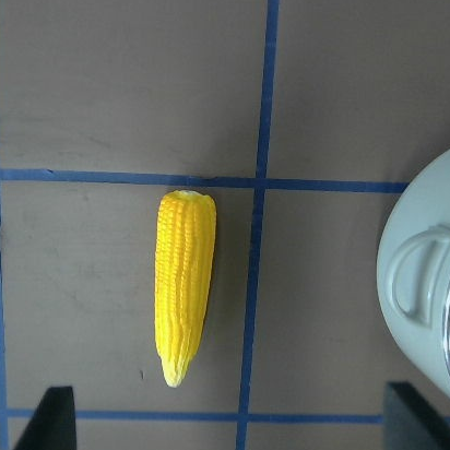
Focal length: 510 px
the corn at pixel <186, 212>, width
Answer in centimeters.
approx. 4.6 cm
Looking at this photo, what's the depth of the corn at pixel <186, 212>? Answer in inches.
approx. 16.5 in
